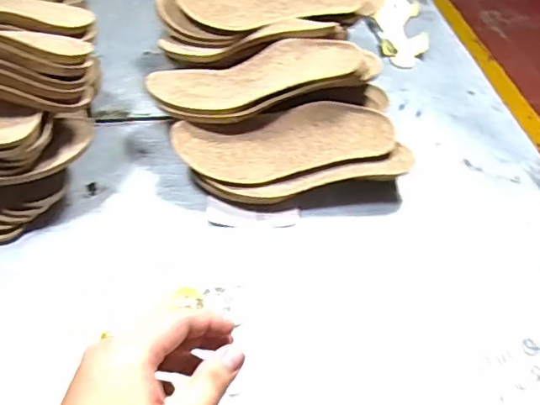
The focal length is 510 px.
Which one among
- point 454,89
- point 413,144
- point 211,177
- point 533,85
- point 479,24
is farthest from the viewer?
point 479,24

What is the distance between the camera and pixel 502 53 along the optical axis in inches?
66.85

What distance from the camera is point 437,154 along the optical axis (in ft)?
2.215

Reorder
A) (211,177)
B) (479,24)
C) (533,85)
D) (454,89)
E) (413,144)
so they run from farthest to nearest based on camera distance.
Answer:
(479,24) → (533,85) → (454,89) → (413,144) → (211,177)

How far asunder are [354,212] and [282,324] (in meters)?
0.168

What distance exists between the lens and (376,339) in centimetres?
49.9

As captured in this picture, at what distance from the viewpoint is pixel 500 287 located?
0.545 m

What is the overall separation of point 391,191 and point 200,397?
376 millimetres

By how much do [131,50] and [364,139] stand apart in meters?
0.419

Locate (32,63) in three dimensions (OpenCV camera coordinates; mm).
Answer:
(-221, -130, 472)

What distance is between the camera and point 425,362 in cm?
48.6

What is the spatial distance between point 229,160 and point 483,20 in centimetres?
161.0

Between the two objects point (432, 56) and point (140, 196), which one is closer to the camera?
point (140, 196)

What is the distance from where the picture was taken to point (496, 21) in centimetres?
178.6

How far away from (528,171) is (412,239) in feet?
0.667

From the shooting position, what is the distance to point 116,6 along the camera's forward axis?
2.800 ft

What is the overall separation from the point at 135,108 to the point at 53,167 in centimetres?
20.8

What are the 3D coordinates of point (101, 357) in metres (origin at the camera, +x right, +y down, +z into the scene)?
(-0.101, 0.093, 0.303)

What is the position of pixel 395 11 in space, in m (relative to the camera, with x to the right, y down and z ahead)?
(0.224, -0.341, 0.903)

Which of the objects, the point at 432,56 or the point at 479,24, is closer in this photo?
the point at 432,56

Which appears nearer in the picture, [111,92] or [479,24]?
[111,92]

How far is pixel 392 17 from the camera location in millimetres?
892

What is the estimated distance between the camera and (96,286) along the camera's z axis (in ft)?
1.690
